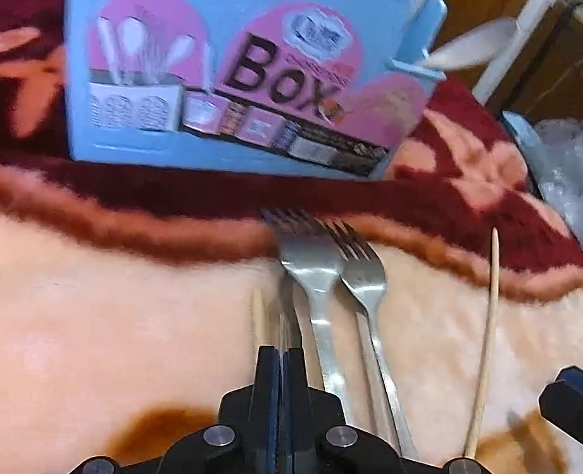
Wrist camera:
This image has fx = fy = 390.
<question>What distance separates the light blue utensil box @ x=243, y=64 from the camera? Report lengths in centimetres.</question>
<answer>15.5</answer>
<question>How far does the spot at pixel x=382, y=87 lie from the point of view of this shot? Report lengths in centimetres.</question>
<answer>17.9</answer>
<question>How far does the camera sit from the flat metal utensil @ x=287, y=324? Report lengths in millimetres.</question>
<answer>152</answer>
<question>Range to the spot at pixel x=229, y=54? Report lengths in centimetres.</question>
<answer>15.0</answer>
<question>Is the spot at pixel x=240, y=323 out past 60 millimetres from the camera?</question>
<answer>yep</answer>
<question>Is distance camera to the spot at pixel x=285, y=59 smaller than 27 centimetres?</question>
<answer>yep</answer>
